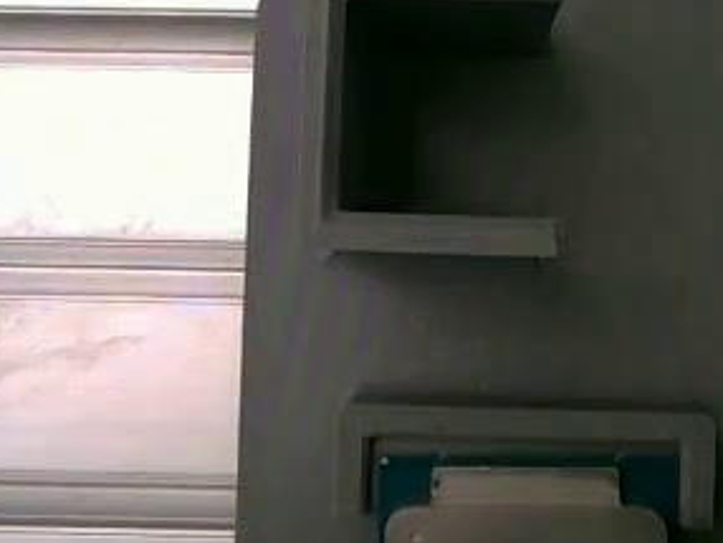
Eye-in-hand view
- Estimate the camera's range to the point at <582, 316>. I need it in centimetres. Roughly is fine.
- Roughly 16 centimetres
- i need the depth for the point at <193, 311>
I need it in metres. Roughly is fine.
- Roughly 0.18 metres
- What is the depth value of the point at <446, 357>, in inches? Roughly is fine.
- Roughly 7 inches
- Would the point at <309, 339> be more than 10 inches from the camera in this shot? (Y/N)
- N
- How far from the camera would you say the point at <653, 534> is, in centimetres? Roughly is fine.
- Roughly 15 centimetres
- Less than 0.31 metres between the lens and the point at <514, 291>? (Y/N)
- Y
